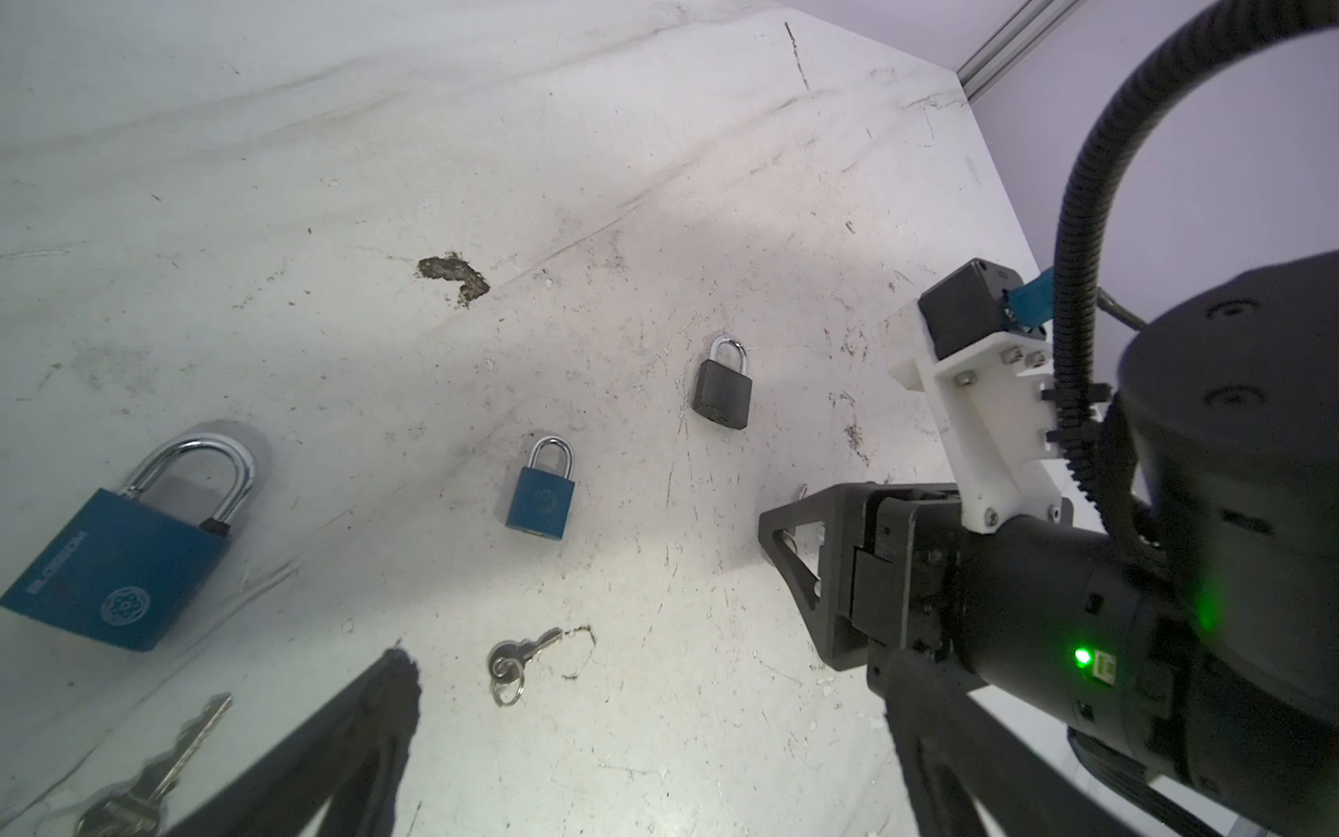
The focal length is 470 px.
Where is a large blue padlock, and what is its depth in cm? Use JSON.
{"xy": [127, 562], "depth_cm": 14.3}
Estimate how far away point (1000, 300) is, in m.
0.168
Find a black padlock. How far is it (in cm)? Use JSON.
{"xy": [722, 393], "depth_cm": 26.1}
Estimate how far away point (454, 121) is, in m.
0.252
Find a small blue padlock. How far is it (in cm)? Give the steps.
Location: (541, 501)
Endpoints: (533, 534), (559, 437)
Span in the image = sqrt((559 - 533)^2 + (534 - 437)^2) = 100 px
Actual span: about 4.4 cm
Depth = focal length * actual span / span in the image = 470 * 4.4 / 100 = 20.7 cm
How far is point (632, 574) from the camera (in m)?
0.222
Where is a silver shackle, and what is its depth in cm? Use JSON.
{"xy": [155, 463], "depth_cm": 15.7}
